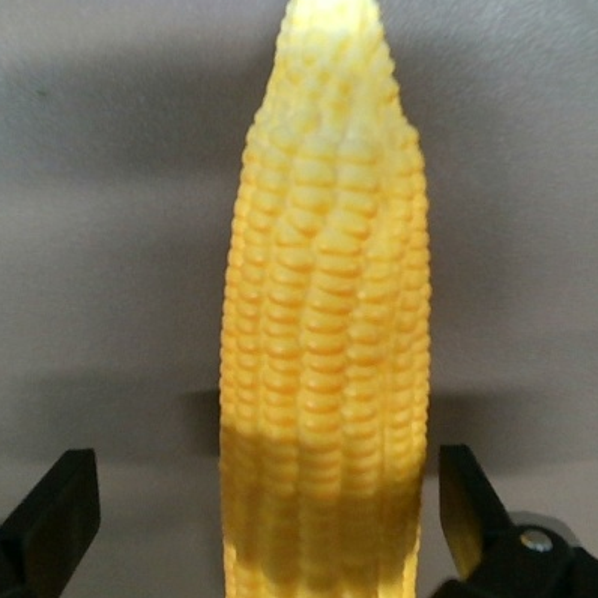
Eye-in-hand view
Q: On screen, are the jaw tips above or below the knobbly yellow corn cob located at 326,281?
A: The jaw tips appear below the knobbly yellow corn cob located at 326,281 in the photo.
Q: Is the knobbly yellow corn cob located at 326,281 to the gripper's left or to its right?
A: It's right for the knobbly yellow corn cob located at 326,281.
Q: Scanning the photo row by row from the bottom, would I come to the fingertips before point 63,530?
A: No.
